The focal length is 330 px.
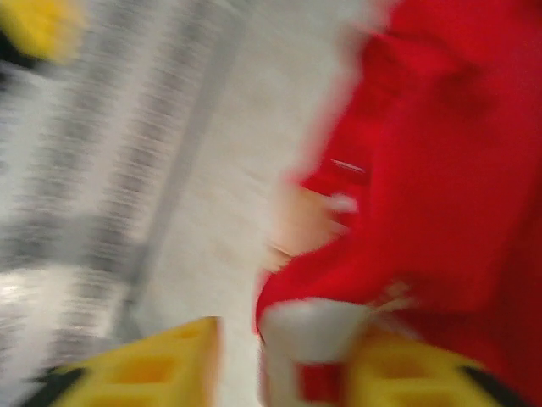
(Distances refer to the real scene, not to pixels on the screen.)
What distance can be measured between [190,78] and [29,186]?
39.2 cm

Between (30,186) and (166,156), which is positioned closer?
(30,186)

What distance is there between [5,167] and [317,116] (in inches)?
22.12

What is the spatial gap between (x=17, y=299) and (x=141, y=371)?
0.720 metres

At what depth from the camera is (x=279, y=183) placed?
0.407m

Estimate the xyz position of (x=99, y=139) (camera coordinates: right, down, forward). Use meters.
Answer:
(-0.345, -0.136, 0.664)

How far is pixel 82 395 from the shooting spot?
0.184 ft

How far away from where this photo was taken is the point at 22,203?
23.82 inches

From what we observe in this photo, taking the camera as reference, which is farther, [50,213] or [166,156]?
[166,156]

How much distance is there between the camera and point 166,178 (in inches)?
29.42

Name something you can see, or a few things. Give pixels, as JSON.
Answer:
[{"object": "red cloth", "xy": [440, 170]}, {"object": "white tag", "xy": [313, 331]}]

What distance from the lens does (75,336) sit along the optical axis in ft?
2.233

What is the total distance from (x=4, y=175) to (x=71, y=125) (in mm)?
142

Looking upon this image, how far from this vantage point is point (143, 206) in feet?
2.387

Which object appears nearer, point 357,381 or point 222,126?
point 357,381

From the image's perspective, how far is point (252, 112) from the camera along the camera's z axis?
1.727 feet

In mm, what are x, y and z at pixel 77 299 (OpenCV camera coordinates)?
(-396, 189, 675)

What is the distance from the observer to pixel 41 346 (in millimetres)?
648
